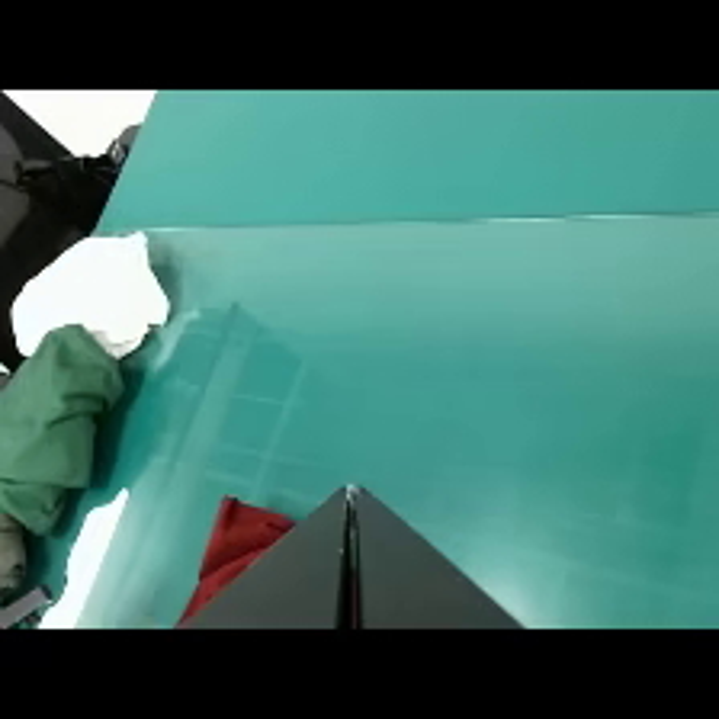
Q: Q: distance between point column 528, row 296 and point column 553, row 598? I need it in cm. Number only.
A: 27.7
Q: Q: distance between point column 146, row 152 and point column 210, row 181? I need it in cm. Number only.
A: 17.5
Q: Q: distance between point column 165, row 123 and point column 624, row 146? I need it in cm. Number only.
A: 69.3
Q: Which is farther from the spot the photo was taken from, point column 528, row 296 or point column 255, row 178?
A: point column 255, row 178
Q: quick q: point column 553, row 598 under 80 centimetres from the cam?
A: yep
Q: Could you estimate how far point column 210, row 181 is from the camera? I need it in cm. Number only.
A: 100.5
